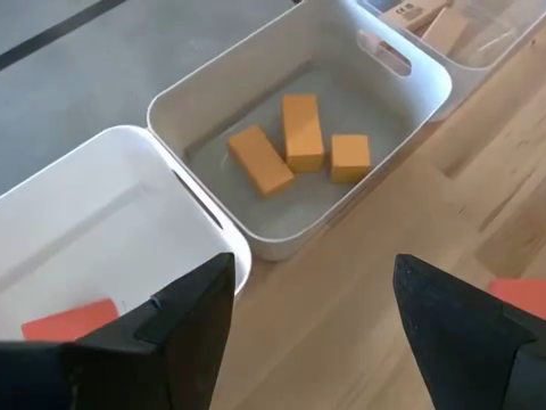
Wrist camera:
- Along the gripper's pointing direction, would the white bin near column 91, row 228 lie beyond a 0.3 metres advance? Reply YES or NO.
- NO
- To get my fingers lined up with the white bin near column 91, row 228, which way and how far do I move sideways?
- Left by 0.165 metres
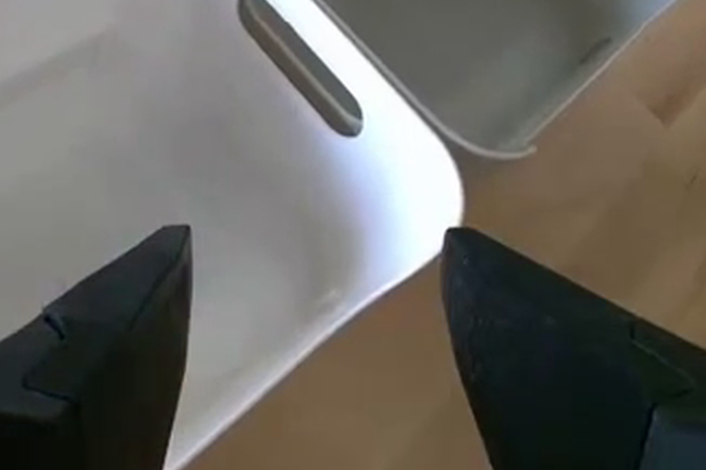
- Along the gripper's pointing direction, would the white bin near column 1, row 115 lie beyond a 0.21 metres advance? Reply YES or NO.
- NO
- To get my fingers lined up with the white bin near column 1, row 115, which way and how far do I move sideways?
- Left by 0.101 metres
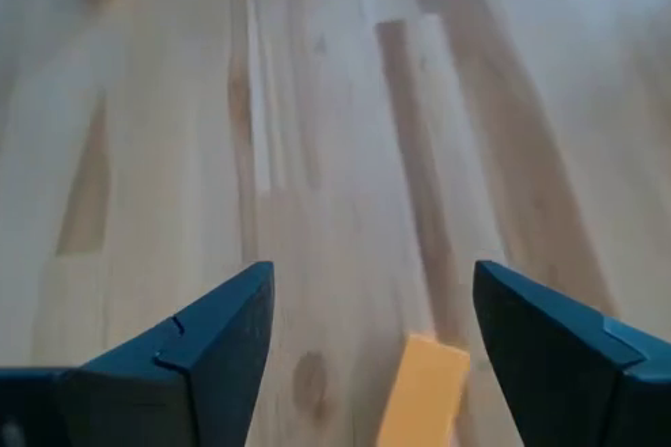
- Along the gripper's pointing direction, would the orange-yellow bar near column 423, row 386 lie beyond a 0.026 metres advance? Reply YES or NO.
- YES
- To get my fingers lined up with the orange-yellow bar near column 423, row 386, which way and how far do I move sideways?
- Right by 0.029 metres
